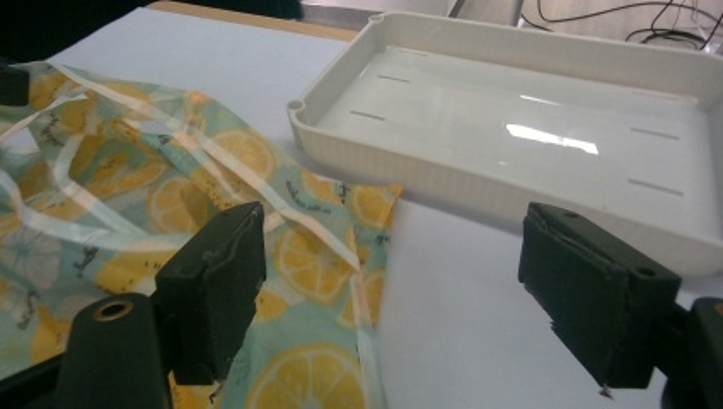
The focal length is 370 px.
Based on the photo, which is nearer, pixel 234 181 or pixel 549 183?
pixel 234 181

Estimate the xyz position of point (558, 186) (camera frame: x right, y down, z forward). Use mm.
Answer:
(149, -13, 278)

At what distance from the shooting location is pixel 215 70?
420 mm

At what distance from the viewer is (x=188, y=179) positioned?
0.700ft

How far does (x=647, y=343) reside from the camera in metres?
0.066

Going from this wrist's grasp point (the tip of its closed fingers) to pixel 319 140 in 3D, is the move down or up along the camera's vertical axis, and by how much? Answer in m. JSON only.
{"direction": "up", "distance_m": 0.056}

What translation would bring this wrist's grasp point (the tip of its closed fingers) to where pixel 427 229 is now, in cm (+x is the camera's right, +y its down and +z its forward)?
(3.8, 1.1, 15.0)

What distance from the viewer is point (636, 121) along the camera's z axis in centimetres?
31.5

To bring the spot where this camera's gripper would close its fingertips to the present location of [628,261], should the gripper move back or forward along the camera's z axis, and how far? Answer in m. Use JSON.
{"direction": "back", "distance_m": 0.045}

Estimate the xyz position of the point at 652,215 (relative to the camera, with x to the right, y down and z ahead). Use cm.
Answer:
(20.3, 0.8, 25.6)

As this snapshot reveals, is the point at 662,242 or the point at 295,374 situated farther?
the point at 662,242

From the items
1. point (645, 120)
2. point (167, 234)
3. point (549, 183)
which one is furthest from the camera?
point (645, 120)

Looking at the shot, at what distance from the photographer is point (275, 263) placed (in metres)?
0.184

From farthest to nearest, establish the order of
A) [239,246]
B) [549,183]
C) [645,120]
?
[645,120], [549,183], [239,246]

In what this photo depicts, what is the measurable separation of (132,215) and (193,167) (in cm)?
4.3

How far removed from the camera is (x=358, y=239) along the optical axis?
24.1 centimetres

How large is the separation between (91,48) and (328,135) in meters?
0.404

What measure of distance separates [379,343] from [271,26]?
1.416 ft

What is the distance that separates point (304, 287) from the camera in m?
0.178

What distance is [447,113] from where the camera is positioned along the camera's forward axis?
33.9 centimetres

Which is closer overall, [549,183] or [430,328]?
[430,328]

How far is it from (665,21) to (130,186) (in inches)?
82.21

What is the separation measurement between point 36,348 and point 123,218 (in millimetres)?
92

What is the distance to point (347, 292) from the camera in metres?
0.171

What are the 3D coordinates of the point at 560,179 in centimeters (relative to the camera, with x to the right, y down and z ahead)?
(15.2, -1.9, 28.2)

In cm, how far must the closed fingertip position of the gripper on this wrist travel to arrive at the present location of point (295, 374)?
7.9

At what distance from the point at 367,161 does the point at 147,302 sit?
22.4 centimetres
